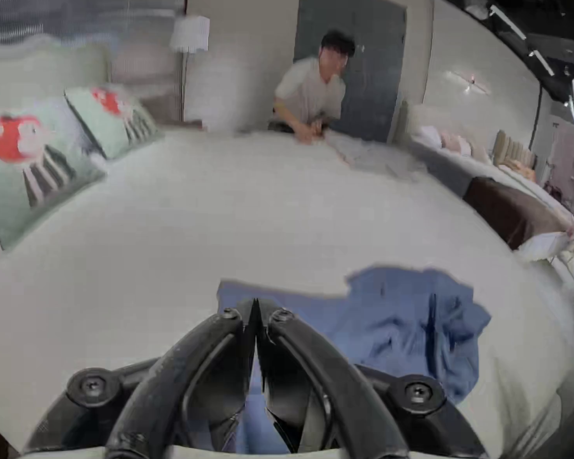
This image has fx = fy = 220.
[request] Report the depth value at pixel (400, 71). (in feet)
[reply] 7.1 feet
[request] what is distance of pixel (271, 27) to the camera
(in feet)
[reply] 5.9 feet
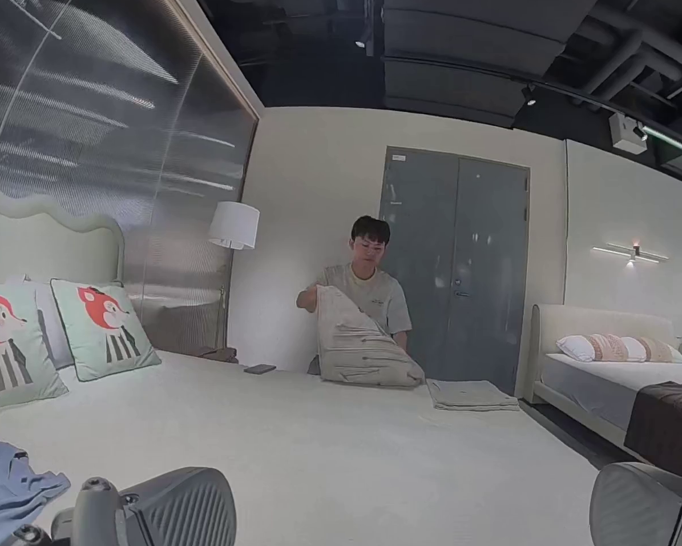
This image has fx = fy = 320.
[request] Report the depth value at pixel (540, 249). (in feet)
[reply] 8.8 feet
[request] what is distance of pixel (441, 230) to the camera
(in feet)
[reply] 9.3 feet
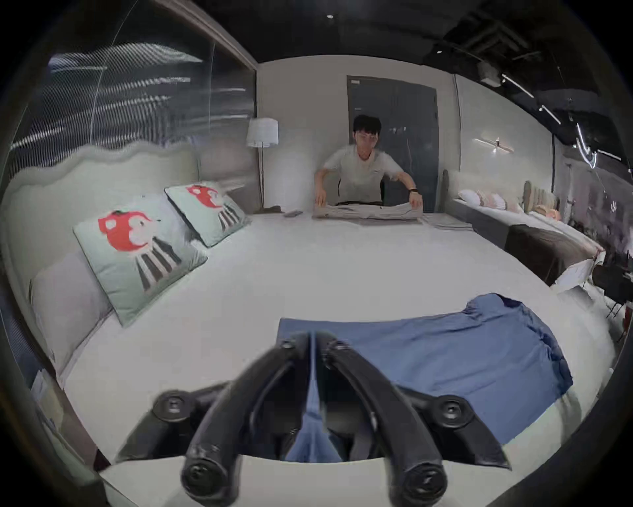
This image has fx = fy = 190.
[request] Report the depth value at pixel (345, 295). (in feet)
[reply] 1.5 feet
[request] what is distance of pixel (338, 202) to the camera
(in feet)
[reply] 5.3 feet
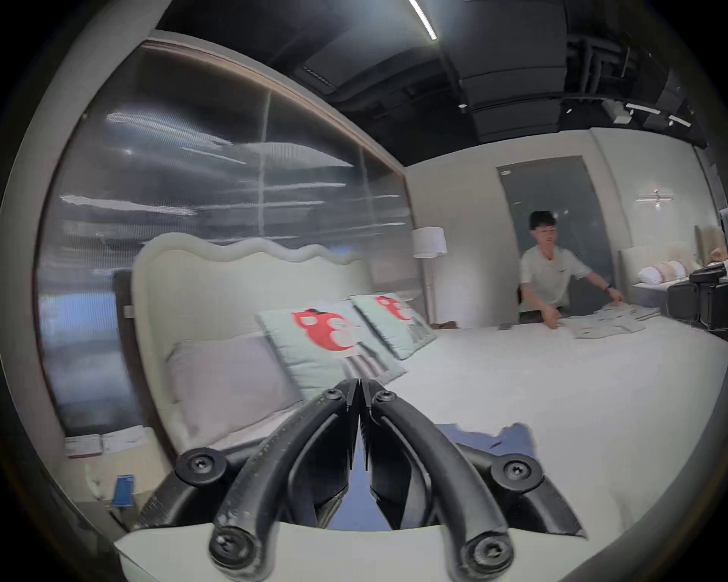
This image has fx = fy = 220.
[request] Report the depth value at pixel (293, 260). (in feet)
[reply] 3.6 feet
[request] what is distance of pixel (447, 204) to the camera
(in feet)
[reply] 9.0 feet
